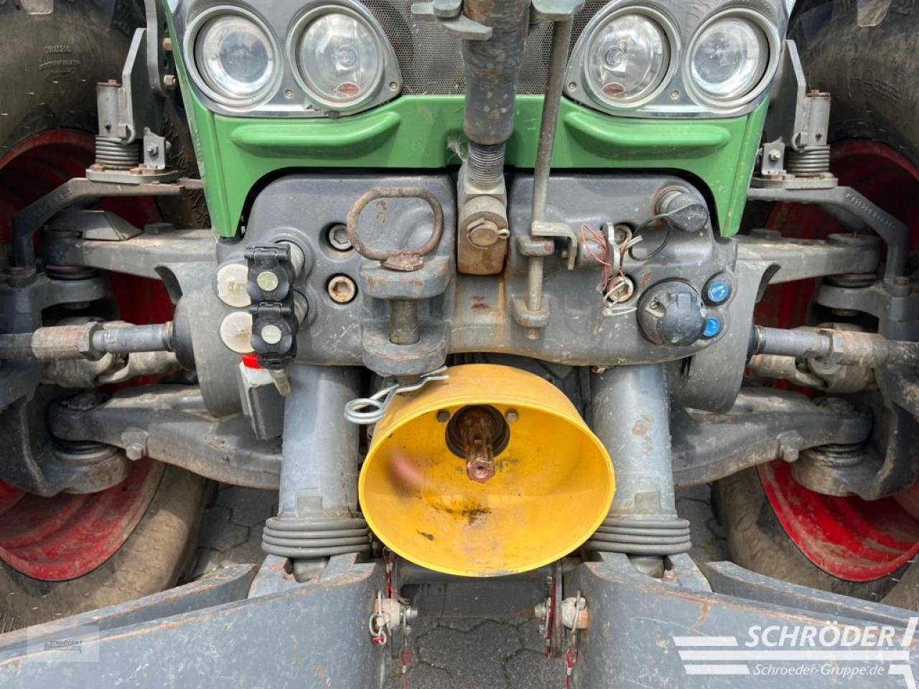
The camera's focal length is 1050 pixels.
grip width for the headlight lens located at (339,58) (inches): 4
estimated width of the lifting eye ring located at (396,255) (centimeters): 10
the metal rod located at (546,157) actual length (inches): 13
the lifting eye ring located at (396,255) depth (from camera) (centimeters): 112
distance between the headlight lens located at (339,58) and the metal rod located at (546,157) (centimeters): 25
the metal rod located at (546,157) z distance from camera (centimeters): 110
